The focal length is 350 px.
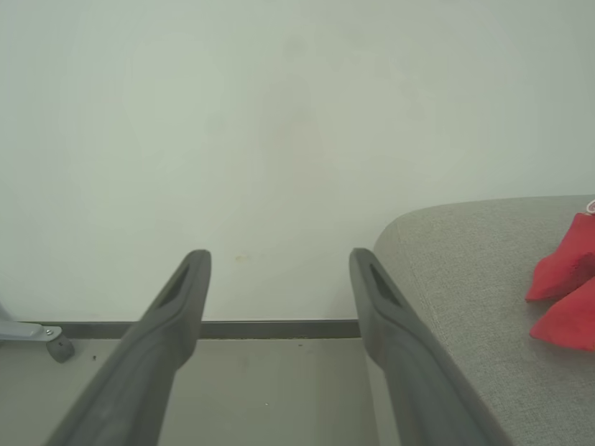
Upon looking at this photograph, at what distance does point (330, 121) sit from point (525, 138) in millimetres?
294

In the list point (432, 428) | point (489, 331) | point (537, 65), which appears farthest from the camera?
point (537, 65)

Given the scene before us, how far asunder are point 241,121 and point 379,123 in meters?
0.214

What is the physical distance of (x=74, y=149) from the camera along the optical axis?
61.3 centimetres

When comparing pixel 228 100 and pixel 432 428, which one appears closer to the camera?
pixel 432 428

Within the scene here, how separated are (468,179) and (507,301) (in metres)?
0.310

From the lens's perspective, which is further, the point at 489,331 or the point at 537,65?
the point at 537,65

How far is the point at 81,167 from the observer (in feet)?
2.058

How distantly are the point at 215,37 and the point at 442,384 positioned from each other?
0.565 m

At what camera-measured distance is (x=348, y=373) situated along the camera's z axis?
25.87 inches

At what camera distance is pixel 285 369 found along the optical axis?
26.73 inches

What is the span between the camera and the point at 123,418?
6.1 centimetres

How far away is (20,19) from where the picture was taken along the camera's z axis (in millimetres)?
533

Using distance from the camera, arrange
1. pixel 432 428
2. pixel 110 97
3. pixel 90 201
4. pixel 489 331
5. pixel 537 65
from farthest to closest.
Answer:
pixel 90 201 > pixel 110 97 > pixel 537 65 > pixel 489 331 > pixel 432 428

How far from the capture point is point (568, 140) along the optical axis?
20.80 inches

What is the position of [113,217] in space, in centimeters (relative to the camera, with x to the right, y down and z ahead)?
(-35.0, -1.1, 66.4)

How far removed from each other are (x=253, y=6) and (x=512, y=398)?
542 mm

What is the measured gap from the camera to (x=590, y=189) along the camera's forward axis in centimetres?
55.3

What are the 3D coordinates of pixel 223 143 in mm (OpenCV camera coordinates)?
(-121, -130, 585)

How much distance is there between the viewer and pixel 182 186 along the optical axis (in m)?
0.625

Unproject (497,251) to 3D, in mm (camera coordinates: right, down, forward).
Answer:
(213, 31, 371)

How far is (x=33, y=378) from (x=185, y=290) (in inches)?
34.39

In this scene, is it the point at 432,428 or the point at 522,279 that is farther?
the point at 522,279
